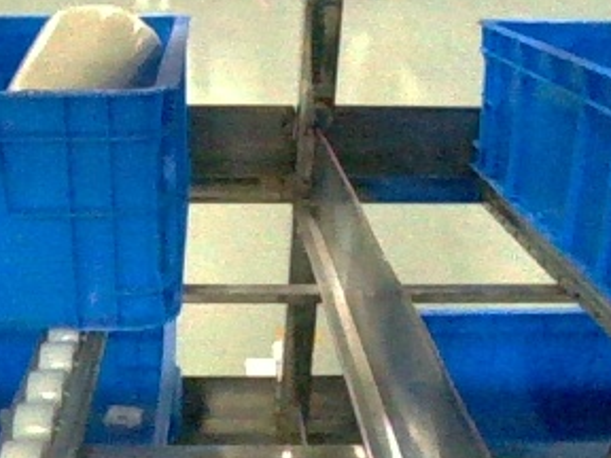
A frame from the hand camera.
- Length of the straight line joining the point at <153, 382> and the point at <522, 128> (centimeters)? Digits only.
= 49.4
- Give me the range from the camera to the point at <153, 382>. I need it in centimeters. Digits only.
= 98.6
- Say how much deeper the point at <522, 128> sits than the point at <586, 83>. I need it in centimeters. Digits only.
= 17.1
- How do the point at <9, 234> and the point at <592, 240> compare, which is closer to the camera?
= point at <9, 234>
- Find the depth of the point at <548, 291>. I need it in centimeters. Digits only.
= 72.7
